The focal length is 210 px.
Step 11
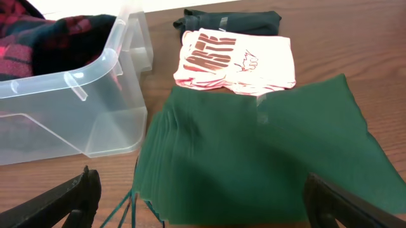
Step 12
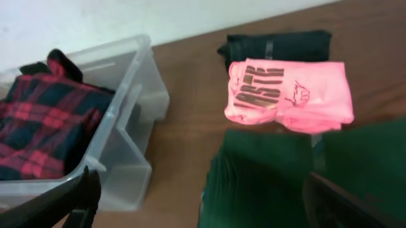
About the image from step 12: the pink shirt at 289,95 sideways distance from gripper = Right: 13.1 centimetres.
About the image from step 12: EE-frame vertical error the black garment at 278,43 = Up: 2.9 centimetres.
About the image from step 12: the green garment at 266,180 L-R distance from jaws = Right: 7.4 centimetres.
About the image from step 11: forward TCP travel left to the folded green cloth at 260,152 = 10.5 centimetres.
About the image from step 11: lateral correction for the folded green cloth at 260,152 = Right.
